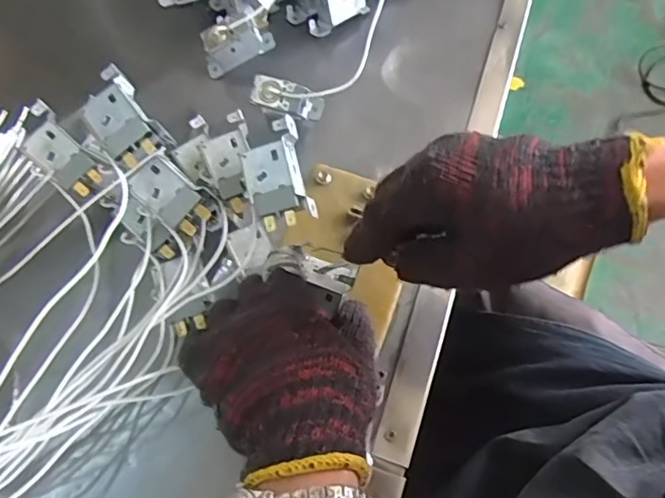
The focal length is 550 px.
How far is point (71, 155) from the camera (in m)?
0.404
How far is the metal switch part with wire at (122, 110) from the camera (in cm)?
35.2
